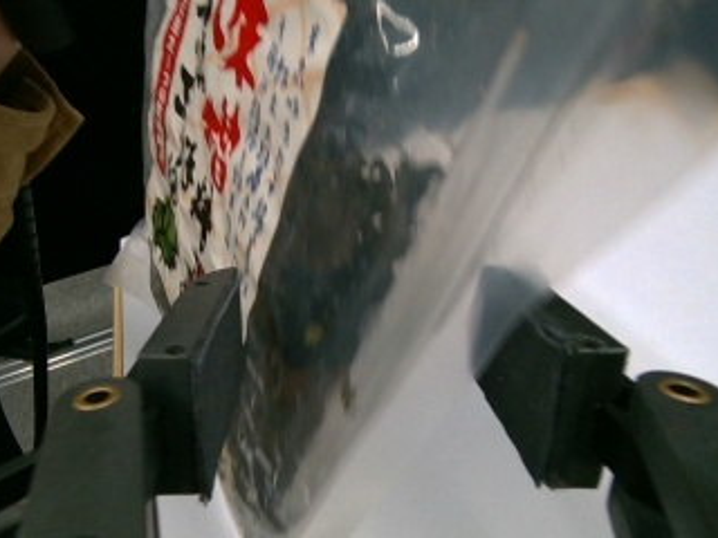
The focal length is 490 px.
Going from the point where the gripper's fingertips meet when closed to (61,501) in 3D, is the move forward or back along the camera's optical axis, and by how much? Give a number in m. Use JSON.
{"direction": "back", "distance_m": 0.054}

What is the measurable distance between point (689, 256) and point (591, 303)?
7.8 centimetres

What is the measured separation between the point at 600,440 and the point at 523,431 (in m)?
0.014

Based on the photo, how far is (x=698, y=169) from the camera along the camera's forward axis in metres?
0.393

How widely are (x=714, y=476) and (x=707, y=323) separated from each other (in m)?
0.263

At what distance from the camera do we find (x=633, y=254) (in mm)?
333

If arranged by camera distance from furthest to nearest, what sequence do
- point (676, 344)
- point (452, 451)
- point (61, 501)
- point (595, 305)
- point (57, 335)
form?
1. point (57, 335)
2. point (595, 305)
3. point (676, 344)
4. point (452, 451)
5. point (61, 501)

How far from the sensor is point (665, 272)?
0.318 meters

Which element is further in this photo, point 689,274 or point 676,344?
point 689,274

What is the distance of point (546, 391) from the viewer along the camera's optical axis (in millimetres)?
96

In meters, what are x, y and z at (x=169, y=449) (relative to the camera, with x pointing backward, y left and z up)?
(-0.089, 0.036, -0.034)

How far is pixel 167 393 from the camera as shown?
0.283 feet

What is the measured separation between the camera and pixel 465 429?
254 mm

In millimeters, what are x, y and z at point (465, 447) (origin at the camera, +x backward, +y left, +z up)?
(-247, -52, -89)

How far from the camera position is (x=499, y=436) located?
250 mm

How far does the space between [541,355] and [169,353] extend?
0.071 m

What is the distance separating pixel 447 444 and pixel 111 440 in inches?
8.15

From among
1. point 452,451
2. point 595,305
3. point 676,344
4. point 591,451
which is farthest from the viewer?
point 595,305

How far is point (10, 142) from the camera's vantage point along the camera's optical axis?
0.235 meters

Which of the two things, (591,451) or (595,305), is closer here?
(591,451)

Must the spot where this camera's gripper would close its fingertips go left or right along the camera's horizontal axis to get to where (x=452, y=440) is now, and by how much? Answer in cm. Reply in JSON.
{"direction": "right", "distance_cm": 4.7}

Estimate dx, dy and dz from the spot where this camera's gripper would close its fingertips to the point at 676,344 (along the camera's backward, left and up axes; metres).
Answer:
(-0.165, -0.172, -0.034)

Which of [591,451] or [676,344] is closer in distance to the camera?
[591,451]

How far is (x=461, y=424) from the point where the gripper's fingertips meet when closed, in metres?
0.170

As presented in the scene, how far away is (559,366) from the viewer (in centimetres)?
9.2

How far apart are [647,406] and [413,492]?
0.175 m

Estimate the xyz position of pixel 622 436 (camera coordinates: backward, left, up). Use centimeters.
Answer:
(-8.8, -4.5, -2.9)
